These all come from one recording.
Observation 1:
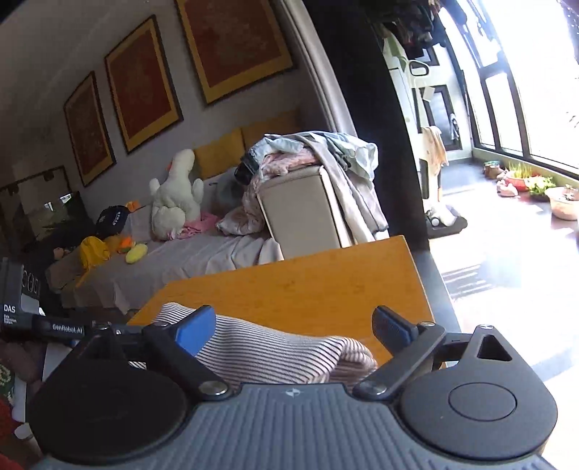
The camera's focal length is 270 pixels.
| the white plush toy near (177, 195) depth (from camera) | 5.1 feet |
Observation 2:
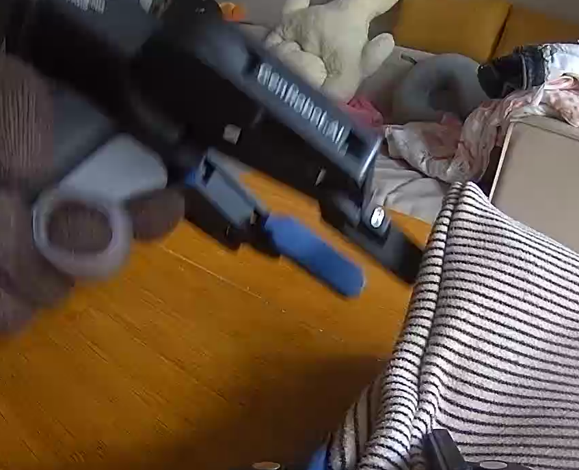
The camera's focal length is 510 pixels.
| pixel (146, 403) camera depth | 0.7 feet |
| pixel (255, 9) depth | 7.0 feet |
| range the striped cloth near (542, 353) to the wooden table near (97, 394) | 0.6 feet |
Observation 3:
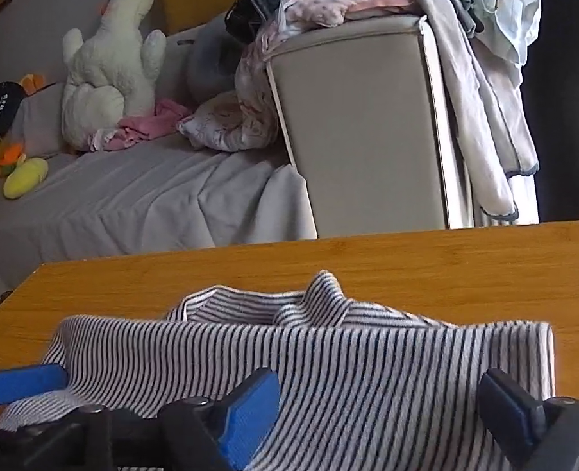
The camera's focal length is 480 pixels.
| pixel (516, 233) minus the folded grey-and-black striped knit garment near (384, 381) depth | 0.4 feet |
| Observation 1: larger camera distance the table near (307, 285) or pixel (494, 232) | pixel (494, 232) |
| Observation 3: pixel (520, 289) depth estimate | 0.8 feet |
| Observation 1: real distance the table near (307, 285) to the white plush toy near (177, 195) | 4.6 feet |
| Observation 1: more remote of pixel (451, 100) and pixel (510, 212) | pixel (451, 100) |
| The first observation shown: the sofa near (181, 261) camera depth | 3.8 feet |
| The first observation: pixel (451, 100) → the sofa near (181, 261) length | 12.5 feet |
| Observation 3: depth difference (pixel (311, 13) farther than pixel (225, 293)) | 1.3 feet |
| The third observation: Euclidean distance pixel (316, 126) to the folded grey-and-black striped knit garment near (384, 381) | 1.9 feet |
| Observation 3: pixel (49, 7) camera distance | 5.7 feet |
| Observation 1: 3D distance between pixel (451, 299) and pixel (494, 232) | 2.3 feet |
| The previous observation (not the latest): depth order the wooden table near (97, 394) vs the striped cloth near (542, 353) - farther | the wooden table |
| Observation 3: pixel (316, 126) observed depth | 2.3 feet |
